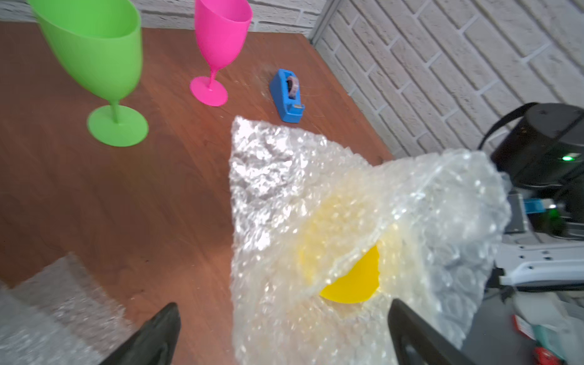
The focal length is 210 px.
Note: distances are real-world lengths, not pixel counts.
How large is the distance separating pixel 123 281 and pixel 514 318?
3.184ft

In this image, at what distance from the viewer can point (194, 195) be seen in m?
0.330

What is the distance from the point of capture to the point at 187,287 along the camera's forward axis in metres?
0.274

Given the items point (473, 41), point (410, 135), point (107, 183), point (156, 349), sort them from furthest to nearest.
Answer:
1. point (410, 135)
2. point (473, 41)
3. point (107, 183)
4. point (156, 349)

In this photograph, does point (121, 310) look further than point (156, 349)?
Yes

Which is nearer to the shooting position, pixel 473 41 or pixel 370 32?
pixel 473 41

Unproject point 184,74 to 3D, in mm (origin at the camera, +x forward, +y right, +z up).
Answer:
(425, -218, 204)

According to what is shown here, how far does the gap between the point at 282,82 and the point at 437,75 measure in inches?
17.40

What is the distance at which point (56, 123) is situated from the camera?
0.281m

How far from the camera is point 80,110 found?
303mm

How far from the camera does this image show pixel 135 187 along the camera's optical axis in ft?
0.965

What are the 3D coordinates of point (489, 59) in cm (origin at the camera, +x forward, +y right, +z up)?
(52.3, 47.4, 27.6)

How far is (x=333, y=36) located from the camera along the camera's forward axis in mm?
760

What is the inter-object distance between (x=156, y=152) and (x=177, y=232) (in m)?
0.128

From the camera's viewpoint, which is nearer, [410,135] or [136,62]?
[136,62]

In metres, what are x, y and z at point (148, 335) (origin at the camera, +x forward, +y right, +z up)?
(0.071, -0.050, -0.050)

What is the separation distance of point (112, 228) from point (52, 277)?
0.066m

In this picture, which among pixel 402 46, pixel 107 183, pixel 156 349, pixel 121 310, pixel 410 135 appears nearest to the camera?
pixel 156 349

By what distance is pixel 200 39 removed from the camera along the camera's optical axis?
33.9 centimetres

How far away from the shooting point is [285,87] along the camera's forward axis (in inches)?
19.50

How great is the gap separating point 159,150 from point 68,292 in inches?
7.78

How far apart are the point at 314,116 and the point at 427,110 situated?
0.352 metres

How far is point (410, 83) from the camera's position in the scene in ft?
2.129
